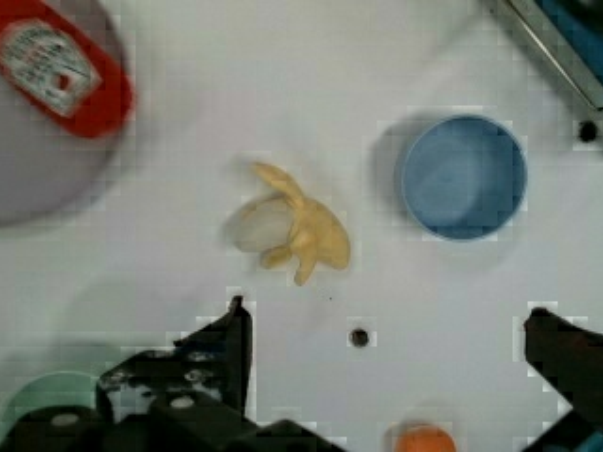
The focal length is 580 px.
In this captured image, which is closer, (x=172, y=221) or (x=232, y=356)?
(x=232, y=356)

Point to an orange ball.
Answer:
(424, 441)

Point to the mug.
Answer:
[48,400]

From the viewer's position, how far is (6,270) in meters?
0.513

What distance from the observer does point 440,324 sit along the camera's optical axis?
1.733 feet

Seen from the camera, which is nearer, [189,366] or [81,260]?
[189,366]

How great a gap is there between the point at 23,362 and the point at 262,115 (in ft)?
1.018

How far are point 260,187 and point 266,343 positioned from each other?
0.142 meters

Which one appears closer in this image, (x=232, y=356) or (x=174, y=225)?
(x=232, y=356)

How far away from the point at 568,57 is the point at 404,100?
14.2cm

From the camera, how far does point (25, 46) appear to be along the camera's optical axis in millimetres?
466

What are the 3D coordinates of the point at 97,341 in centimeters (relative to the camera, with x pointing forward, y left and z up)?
(51.5, 18.3, -10.4)

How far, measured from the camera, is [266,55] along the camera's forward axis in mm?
543

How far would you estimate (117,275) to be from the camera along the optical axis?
20.36 inches

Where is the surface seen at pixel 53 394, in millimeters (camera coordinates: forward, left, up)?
(501, 216, -147)

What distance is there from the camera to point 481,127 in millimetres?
526

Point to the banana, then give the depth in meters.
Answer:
(296, 230), 0.524 meters

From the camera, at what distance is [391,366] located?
1.716 ft

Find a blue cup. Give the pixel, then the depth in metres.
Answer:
[462,176], 0.532 metres

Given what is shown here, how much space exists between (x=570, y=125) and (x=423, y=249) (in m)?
0.177

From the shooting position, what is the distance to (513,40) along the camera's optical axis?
0.548 m
